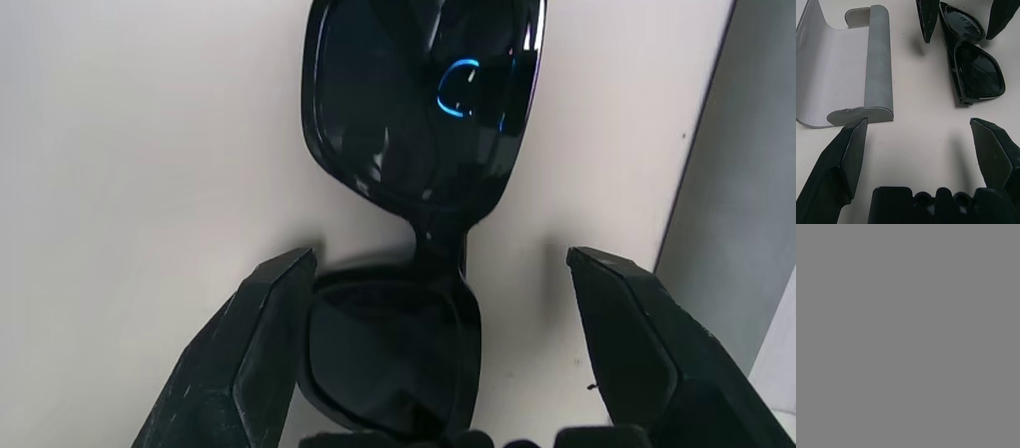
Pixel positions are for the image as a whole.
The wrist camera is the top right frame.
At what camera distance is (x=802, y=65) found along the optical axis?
0.559 feet

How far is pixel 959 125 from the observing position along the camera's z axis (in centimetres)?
16.0

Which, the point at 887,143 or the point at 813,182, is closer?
the point at 813,182

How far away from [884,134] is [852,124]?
5.5 centimetres

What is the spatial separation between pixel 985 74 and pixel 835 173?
6.12 inches

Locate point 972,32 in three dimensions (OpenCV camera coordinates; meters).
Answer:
(0.073, -0.090, 0.207)

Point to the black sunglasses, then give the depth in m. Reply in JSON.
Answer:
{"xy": [972, 74], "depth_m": 0.172}

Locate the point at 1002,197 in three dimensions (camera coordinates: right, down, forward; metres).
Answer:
(0.032, 0.029, 0.062)

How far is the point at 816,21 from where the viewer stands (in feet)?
0.686

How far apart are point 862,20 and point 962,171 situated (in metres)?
0.217

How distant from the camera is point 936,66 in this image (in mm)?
199

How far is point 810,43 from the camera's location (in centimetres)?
19.0

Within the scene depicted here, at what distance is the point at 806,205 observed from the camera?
0.201ft

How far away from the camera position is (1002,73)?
185mm

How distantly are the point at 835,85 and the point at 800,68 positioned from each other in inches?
1.47

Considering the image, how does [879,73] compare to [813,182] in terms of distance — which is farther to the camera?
[879,73]

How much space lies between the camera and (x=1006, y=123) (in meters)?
0.157

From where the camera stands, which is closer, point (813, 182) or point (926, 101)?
point (813, 182)
